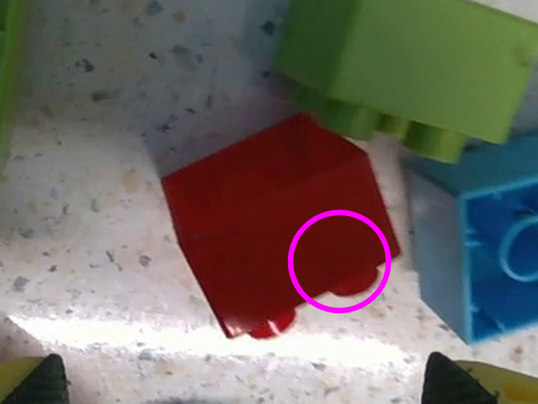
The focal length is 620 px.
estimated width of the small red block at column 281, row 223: 3.1 cm
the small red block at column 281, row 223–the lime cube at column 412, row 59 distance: 3.1 cm
